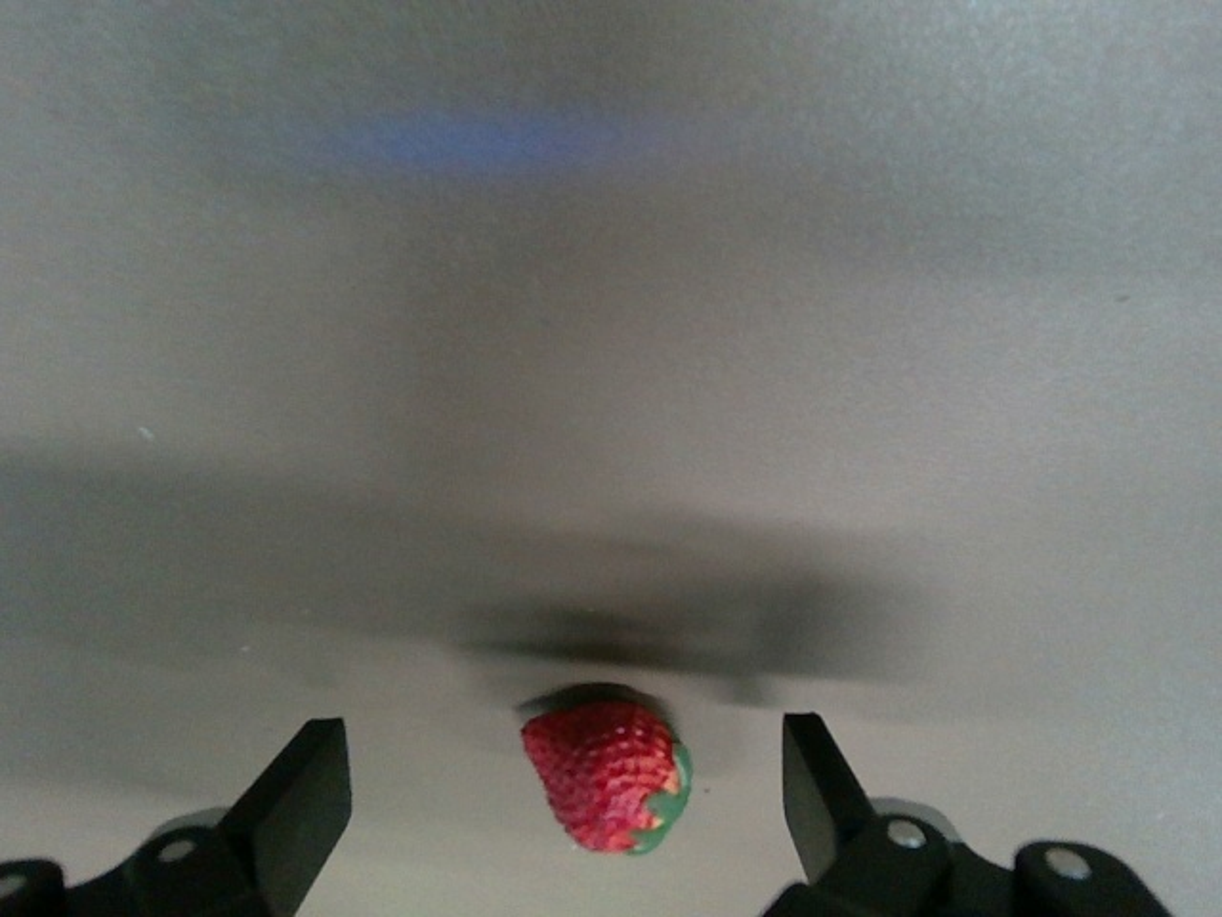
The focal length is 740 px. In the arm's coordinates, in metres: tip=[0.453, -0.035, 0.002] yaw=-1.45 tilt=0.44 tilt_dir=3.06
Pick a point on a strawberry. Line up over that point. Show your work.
Strawberry: pixel (608, 759)
Where the gripper would land: (567, 730)
Error right in the image ≈ 0.009 m
Error up in the image ≈ -0.001 m
Image right, in the arm's axes = (cos(yaw), sin(yaw)) = (cos(-1.45), sin(-1.45)) = (0.121, -0.993)
Image up, in the arm's axes = (-sin(yaw), cos(yaw)) = (0.993, 0.121)
Move = error right × image right + error up × image up = 0.009 × (0.121, -0.993) + (-0.001) × (0.993, 0.121) = (0.000, -0.009) m
Target = tip + move = (0.453, -0.035) + (0.000, -0.009) = (0.453, -0.044) m
Length of the move = √(0.000² + (-0.009)²) = 0.009 m
Lined up already (within 0.02 m)? 0.009 < 0.02, so yes
